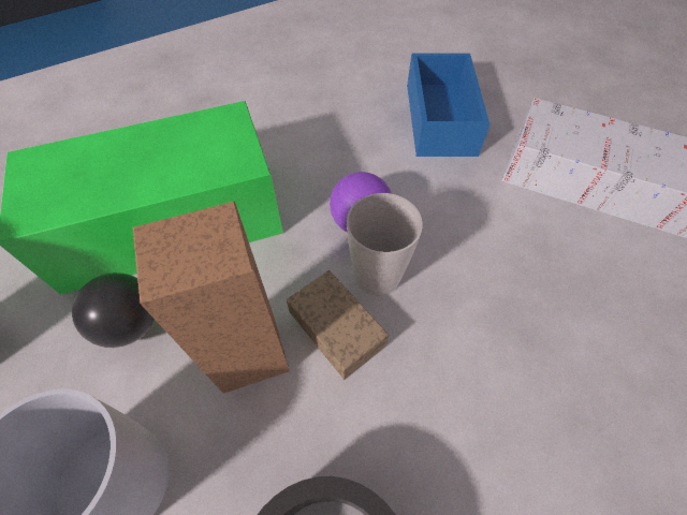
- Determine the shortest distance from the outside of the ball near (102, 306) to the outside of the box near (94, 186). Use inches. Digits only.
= 0.8
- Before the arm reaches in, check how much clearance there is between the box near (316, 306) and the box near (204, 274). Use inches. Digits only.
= 0.5
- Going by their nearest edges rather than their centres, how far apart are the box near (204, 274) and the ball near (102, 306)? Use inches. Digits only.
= 1.7
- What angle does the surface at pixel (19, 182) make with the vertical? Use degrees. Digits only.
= 90
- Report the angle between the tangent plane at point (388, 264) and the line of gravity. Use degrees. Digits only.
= 5
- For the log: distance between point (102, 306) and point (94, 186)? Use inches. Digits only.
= 3.7
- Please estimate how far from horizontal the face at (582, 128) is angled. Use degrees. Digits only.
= 0
